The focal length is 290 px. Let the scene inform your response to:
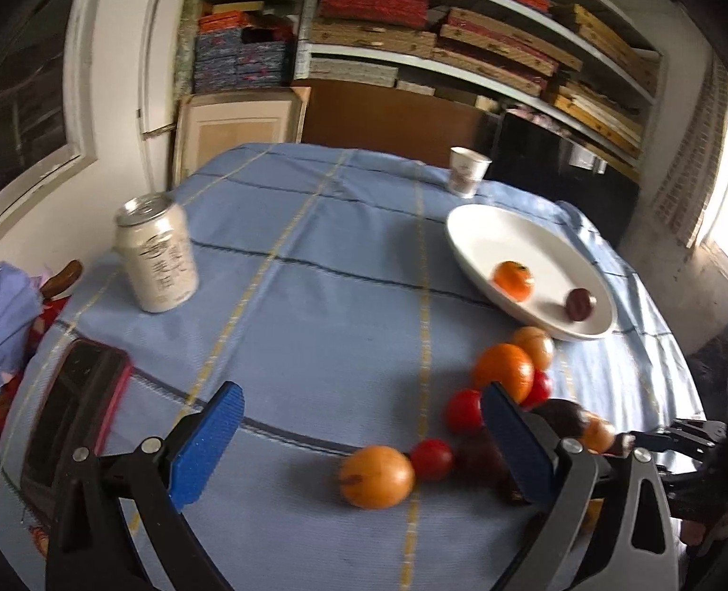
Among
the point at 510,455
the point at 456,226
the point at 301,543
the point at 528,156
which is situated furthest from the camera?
the point at 528,156

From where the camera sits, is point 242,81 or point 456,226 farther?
point 242,81

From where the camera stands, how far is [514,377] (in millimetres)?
173

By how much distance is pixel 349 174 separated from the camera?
1.594 feet

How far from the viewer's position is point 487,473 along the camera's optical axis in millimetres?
136

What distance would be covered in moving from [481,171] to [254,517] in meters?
0.568

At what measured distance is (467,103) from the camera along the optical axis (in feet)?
3.541

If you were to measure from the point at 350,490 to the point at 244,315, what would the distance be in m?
0.160

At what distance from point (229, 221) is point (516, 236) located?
0.408 meters

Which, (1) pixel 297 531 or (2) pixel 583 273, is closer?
(1) pixel 297 531

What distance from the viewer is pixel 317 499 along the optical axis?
135 millimetres

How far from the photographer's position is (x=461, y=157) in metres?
0.457

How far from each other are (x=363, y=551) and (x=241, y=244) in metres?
0.296

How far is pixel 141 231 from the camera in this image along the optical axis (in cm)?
16.0

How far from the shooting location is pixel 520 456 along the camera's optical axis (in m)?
0.071

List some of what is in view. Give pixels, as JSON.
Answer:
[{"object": "phone", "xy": [70, 417]}]

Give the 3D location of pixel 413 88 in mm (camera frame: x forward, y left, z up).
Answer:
(1067, -227, 945)

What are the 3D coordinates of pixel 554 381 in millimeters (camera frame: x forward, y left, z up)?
(223, -180, -79)
